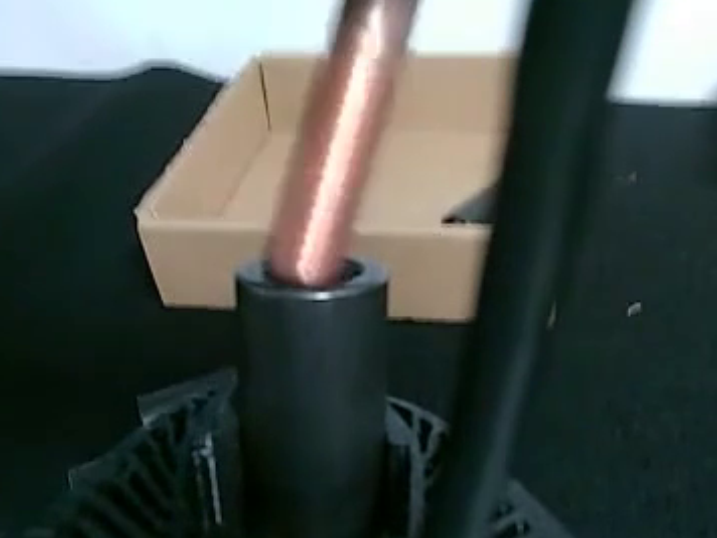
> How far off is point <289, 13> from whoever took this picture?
479 mm.
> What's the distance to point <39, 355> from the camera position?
313 mm.
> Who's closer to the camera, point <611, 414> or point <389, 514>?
Point <389, 514>.
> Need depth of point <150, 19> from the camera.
505 mm.
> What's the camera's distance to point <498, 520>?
98 mm.
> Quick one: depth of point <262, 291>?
104 mm.
